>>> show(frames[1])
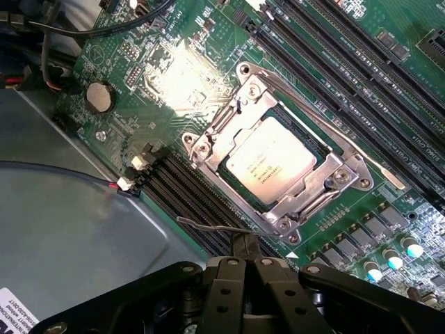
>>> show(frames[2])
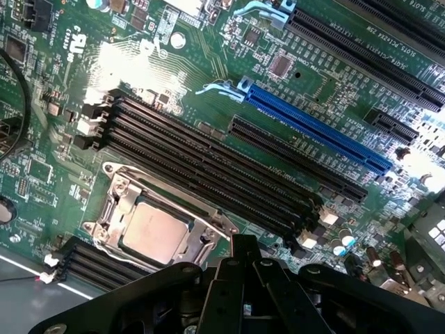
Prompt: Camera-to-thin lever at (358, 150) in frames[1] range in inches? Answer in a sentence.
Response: The thin lever at (358, 150) in frames[1] lies at roughly 5.9 inches from the camera.

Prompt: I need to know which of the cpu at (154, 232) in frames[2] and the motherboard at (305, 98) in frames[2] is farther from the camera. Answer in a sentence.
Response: For the cpu at (154, 232) in frames[2] versus the motherboard at (305, 98) in frames[2], the deeper object is the cpu.

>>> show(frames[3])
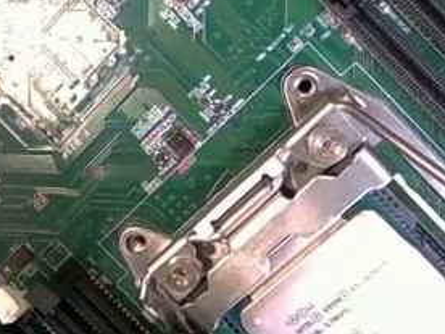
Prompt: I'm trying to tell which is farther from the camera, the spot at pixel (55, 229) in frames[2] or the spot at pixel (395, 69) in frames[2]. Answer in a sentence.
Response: Of the spot at pixel (55, 229) in frames[2] and the spot at pixel (395, 69) in frames[2], the more distant from the viewpoint is the spot at pixel (55, 229) in frames[2].

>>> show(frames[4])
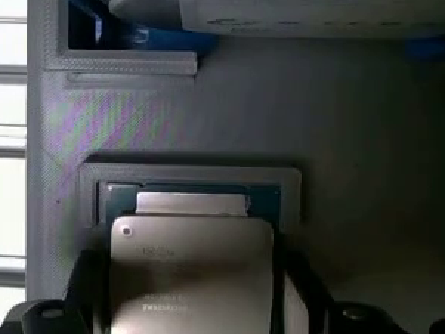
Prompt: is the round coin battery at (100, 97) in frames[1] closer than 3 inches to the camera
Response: No

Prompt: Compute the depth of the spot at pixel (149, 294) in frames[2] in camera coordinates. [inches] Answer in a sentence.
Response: The distance from the camera to the spot at pixel (149, 294) in frames[2] comes out to 3.4 inches.

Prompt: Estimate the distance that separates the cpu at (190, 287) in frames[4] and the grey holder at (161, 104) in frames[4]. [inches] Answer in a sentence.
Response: The vector from the cpu at (190, 287) in frames[4] to the grey holder at (161, 104) in frames[4] has a length of 1.9 inches.

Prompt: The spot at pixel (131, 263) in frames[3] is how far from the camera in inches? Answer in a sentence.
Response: The spot at pixel (131, 263) in frames[3] has a depth from the camera of 6.4 inches.

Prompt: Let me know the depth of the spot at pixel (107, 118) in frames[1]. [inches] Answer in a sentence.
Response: The range from the camera to the spot at pixel (107, 118) in frames[1] is 7.7 inches.

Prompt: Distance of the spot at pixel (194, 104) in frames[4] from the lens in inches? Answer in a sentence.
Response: Along the camera's viewing axis, the spot at pixel (194, 104) in frames[4] is 6.3 inches out.

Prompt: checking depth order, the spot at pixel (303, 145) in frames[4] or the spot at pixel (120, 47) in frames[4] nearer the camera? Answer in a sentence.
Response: Out of the spot at pixel (303, 145) in frames[4] and the spot at pixel (120, 47) in frames[4], closest to the camera is the spot at pixel (120, 47) in frames[4].

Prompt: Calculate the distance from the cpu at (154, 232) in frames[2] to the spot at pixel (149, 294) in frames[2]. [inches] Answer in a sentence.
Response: The Euclidean distance from the cpu at (154, 232) in frames[2] to the spot at pixel (149, 294) in frames[2] measures 4.2 inches.

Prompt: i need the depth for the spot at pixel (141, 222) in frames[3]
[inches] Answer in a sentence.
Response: The distance between the lens and the spot at pixel (141, 222) in frames[3] is 6.3 inches.

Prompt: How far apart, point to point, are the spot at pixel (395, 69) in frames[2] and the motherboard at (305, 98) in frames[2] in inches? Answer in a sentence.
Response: The vector from the spot at pixel (395, 69) in frames[2] to the motherboard at (305, 98) in frames[2] has a length of 1.7 inches.

